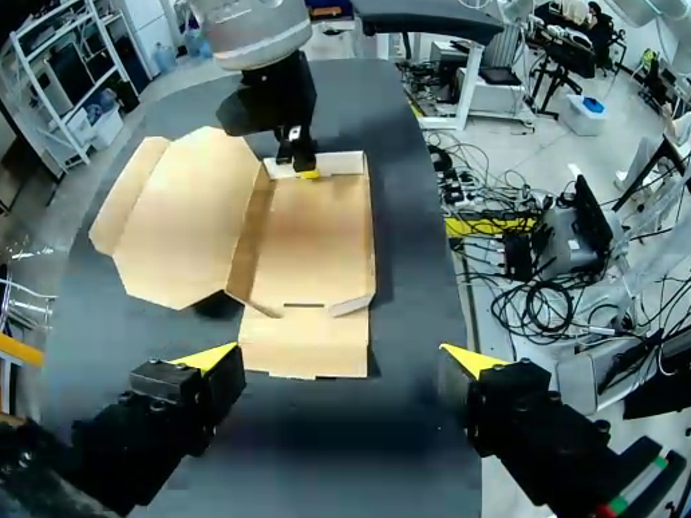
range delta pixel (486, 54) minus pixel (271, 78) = 110 cm.
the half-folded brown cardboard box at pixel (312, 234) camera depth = 34 cm.
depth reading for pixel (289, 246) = 33 cm.
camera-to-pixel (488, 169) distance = 138 cm.
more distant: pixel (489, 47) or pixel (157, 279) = Pixel (489, 47).
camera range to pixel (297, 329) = 28 cm.
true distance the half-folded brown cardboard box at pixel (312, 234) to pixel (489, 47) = 187 cm.
